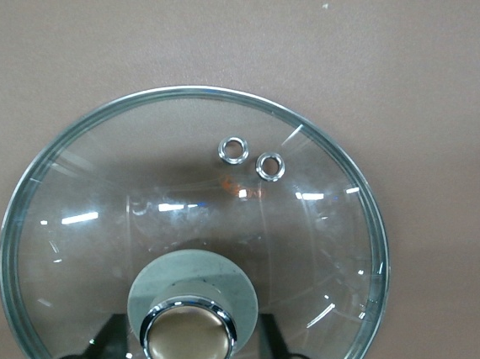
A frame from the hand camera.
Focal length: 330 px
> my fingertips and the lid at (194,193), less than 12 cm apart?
yes
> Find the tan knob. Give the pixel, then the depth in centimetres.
(189,340), 14.4 cm
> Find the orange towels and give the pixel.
The camera can't see the orange towels from here.
